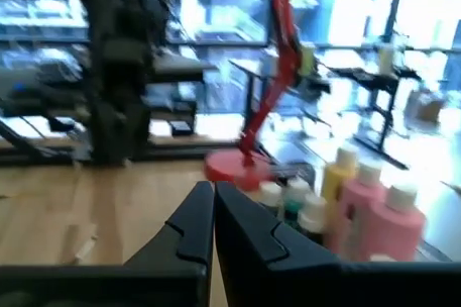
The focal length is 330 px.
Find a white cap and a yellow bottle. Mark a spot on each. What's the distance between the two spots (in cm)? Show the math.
White cap: at (313, 215), depth ≈ 40.4 cm
Yellow bottle: at (339, 172), depth ≈ 40.2 cm
Offset in the image plane ≈ 6.3 cm
Depth offset = 40.4 − 40.2 = 0.2 cm
Total distance = √(offset in the image plane² + depth offset²) = √(6.3² + 0.2²) = 6.3 cm
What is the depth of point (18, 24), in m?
3.272
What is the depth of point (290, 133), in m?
3.518
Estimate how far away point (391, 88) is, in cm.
284.7
